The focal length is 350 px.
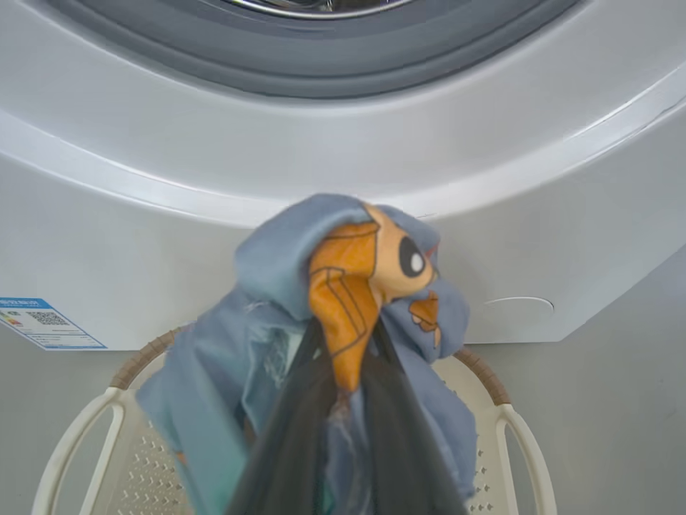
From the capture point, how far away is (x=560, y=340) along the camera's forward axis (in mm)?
428

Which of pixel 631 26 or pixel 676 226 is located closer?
pixel 631 26

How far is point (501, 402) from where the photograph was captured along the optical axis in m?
0.250

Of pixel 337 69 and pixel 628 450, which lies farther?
pixel 628 450

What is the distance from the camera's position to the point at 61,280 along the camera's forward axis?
0.886 ft

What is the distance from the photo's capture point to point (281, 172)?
0.720 feet

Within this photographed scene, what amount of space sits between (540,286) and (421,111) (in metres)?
0.221

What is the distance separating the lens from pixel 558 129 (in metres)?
0.194

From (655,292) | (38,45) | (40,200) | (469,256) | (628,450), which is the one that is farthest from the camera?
(655,292)

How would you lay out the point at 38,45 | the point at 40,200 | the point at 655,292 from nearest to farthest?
the point at 38,45
the point at 40,200
the point at 655,292

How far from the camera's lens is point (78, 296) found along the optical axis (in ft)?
0.951

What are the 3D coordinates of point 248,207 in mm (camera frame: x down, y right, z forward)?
(-32, -61, 231)

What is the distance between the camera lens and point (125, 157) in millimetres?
203

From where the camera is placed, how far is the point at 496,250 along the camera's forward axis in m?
0.268

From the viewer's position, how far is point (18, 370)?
1.296 ft

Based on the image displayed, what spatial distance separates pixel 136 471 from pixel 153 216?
7.89 inches

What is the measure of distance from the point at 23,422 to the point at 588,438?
1.982 ft

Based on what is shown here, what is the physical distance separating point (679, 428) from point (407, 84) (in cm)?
48.8

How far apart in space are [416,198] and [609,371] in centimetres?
37.1

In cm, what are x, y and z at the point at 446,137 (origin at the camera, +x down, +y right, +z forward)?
(-7.1, 6.2, 20.3)

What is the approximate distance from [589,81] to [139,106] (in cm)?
23.7

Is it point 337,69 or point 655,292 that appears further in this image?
point 655,292

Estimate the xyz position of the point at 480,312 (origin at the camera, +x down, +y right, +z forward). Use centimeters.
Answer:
(5.7, 14.2, 35.6)
